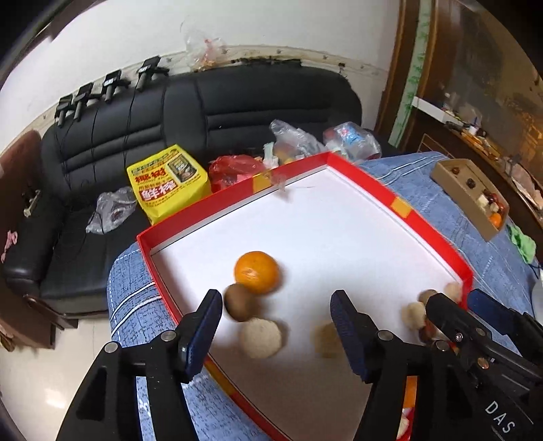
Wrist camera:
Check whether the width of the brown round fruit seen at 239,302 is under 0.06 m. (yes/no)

yes

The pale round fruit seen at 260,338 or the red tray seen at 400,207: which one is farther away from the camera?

the red tray

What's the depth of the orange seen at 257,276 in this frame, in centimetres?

14.0 cm

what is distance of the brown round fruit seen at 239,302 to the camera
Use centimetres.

12.7 cm

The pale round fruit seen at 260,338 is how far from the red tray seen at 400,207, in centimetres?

22.4 cm

